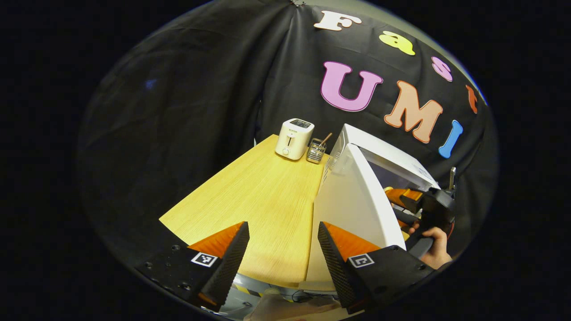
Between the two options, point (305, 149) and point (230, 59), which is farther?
point (305, 149)

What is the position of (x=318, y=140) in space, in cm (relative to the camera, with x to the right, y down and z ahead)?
(16.9, -13.3, 71.0)

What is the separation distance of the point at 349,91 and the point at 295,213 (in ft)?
2.340

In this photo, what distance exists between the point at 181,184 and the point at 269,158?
39.7 cm

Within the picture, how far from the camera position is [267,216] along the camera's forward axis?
1.155ft

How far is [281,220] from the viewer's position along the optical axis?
13.85 inches

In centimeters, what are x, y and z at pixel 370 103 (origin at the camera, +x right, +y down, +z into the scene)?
(44.0, -35.1, 58.6)

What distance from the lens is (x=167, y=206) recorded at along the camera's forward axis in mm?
397

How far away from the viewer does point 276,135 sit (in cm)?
86.9

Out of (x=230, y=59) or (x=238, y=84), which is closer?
(x=230, y=59)

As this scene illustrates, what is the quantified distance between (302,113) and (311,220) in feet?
2.142

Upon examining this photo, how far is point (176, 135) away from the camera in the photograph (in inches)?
14.37

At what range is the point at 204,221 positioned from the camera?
0.273 meters

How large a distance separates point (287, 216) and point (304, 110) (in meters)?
0.660

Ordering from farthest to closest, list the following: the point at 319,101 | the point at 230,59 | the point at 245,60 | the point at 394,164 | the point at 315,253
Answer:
the point at 319,101 → the point at 245,60 → the point at 230,59 → the point at 394,164 → the point at 315,253

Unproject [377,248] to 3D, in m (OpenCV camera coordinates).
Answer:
(0.072, 0.077, 0.075)

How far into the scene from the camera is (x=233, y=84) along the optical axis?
494 millimetres

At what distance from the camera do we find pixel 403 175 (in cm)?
29.5

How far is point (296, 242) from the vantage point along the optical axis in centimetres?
30.2

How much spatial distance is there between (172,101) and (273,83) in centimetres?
59.2

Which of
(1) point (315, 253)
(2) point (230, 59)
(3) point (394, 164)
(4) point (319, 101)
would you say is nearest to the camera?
(1) point (315, 253)

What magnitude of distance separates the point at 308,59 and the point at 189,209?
94.6 cm

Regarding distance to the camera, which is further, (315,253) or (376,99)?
(376,99)
